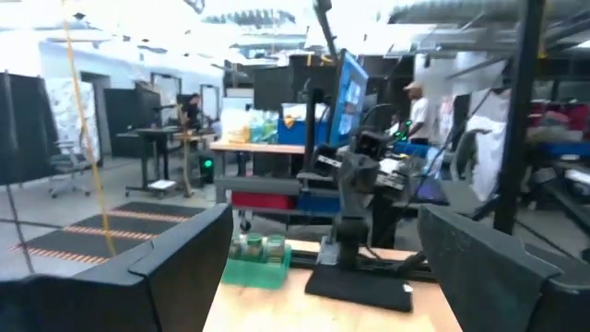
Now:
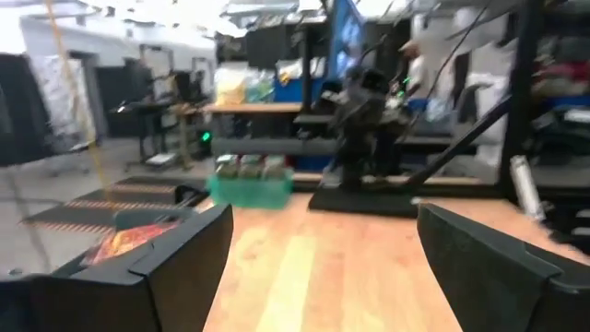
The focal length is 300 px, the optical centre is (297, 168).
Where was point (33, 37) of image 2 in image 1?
[49, 59]
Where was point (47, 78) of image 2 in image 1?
[58, 100]
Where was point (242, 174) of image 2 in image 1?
[245, 254]
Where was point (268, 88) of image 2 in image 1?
[272, 129]
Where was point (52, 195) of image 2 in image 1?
[50, 218]
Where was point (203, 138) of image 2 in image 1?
[205, 165]
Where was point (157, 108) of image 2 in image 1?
[162, 134]
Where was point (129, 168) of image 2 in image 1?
[130, 192]
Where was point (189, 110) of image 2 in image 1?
[193, 137]
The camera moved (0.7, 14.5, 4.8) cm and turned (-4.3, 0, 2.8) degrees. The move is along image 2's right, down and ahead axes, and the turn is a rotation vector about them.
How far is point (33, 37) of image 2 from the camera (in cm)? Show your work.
Match in image 1: (49, 59)
Lens distortion: small
With the camera's turn undone = (49, 59) rotated by (4.3, 0, -2.8) degrees = (36, 46)
Shift in y = 46 - 37 = 9 px, too small to triangulate
Estimated depth ≈ 486.9 cm
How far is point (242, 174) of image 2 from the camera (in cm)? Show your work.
Match in image 1: (245, 254)
Lens distortion: small
With the camera's turn undone = (245, 254) rotated by (4.3, 0, -2.8) degrees = (250, 232)
Shift in y = 232 - 174 = 58 px
Pixels from centre = 232 - 168 = 64 px
Depth = (focal length * move down - pixels from centre * move ahead) / shift = (300 * 14.5 - 64 * 4.8) / 58 = (4350 - 307.2) / 58 = 4042.8 / 58 = 69.7 cm
